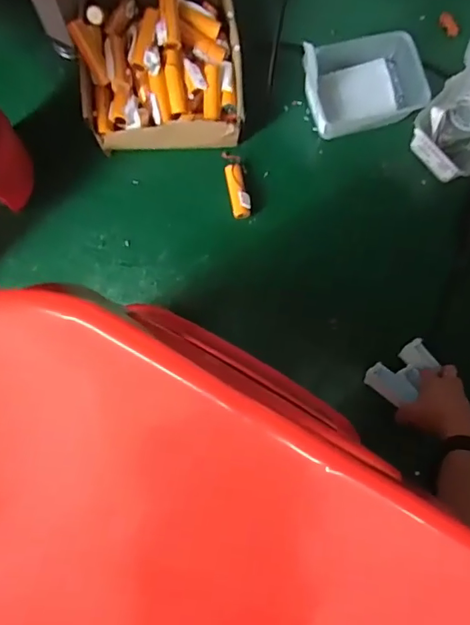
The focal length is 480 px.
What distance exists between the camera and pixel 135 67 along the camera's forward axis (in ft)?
2.219

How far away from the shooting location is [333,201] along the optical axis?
0.760 m

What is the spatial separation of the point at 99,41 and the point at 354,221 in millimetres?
424

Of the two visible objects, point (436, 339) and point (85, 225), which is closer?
point (85, 225)

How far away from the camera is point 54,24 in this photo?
688 mm

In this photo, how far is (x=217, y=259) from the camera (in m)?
0.718

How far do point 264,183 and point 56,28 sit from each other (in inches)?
12.82

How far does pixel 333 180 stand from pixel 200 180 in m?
0.204

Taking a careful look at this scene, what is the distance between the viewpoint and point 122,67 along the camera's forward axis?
0.671m

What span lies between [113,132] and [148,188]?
83 mm

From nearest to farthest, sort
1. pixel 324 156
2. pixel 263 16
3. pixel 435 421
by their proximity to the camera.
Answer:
pixel 435 421
pixel 324 156
pixel 263 16

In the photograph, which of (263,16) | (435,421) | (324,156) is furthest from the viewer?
(263,16)

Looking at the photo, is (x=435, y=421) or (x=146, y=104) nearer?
(x=435, y=421)

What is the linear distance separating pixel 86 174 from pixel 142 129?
108 mm

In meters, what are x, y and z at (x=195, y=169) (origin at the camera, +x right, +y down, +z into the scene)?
(-0.053, -0.202, 0.727)

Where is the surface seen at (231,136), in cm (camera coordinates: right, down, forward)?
(-0.2, -24.0, 69.9)

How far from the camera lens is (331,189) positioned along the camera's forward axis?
0.759 metres

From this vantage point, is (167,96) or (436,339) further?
(436,339)

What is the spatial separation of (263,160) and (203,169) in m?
0.093

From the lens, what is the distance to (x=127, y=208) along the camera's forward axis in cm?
72.2

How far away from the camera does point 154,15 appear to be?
66.4 centimetres

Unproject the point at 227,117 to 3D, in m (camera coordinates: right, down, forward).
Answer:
(-0.008, -0.262, 0.693)

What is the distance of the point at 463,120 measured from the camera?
0.793 m
